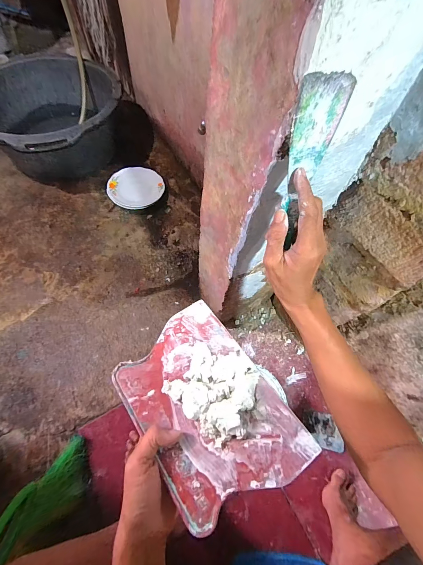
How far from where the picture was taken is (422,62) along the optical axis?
0.908ft

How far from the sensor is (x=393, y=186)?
371 mm

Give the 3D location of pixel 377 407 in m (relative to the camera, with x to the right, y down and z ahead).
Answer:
(0.188, 0.142, 0.315)

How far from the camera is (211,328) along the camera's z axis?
0.35 m

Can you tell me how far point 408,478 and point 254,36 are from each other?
444 mm

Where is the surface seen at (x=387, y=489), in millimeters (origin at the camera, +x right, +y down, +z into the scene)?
(182, 213, 288)

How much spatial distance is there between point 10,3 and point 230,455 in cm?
277.4

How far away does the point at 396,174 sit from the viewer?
14.20 inches

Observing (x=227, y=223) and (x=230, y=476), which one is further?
(x=227, y=223)

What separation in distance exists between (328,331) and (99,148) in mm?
1207

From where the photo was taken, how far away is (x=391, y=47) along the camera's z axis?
0.23m

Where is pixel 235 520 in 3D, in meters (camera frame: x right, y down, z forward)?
(0.052, 0.515, 0.604)

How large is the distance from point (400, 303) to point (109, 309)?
0.73 m

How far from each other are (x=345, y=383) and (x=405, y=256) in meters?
0.22

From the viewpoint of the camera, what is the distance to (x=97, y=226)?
1.01 meters

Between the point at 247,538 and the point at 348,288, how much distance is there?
56.9cm

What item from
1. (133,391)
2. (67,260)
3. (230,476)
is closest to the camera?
(230,476)

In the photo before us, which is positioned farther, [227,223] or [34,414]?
[34,414]

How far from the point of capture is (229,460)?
0.904 ft

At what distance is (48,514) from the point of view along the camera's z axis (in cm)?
52.5

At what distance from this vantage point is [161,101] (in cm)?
105.5

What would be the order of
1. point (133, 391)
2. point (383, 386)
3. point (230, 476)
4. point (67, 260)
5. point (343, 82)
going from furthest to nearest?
point (67, 260)
point (383, 386)
point (133, 391)
point (230, 476)
point (343, 82)

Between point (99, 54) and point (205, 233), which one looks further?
point (99, 54)
